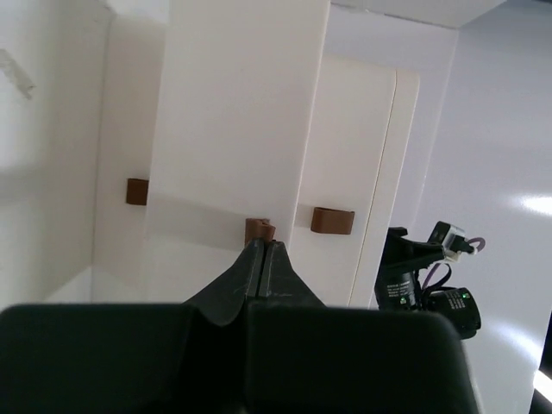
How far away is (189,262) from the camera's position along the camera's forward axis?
174 mm

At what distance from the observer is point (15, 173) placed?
0.568 feet

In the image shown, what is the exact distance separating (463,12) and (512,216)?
19.45 inches

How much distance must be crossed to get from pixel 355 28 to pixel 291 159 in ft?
2.41

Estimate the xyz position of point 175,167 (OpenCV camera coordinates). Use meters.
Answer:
(-0.048, -0.020, 0.161)

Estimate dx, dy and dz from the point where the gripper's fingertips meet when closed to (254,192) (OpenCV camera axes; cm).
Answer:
(-0.4, -2.5, 1.4)

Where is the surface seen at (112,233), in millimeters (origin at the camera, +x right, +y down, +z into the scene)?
(-134, 19, 277)

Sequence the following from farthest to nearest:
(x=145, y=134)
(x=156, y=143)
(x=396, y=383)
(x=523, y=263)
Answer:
(x=523, y=263), (x=145, y=134), (x=156, y=143), (x=396, y=383)

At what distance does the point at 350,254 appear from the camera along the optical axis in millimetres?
294

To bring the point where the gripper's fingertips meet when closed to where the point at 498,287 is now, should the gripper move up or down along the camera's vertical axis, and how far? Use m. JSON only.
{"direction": "down", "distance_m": 0.182}

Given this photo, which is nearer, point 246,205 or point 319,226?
point 246,205

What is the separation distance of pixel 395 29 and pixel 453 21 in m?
0.12

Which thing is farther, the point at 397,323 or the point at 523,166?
the point at 523,166

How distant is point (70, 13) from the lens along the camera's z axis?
7.89 inches

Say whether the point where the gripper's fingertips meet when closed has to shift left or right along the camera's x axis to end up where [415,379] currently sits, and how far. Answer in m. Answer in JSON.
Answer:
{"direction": "right", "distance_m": 0.018}

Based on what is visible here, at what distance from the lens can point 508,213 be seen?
2.743 feet

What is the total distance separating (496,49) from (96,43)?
875 millimetres

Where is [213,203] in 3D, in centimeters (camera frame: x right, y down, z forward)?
(-3.0, -0.3, 16.5)

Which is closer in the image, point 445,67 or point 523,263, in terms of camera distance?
point 445,67

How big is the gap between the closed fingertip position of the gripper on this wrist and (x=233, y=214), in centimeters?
2.7

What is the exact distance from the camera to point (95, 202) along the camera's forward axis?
27.2 centimetres

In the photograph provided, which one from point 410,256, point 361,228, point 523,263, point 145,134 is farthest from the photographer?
point 523,263

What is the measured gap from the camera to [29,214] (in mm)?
190

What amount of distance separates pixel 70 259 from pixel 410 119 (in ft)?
0.94

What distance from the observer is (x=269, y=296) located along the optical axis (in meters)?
0.09

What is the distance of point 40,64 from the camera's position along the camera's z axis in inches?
7.14

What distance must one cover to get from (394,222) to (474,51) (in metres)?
0.44
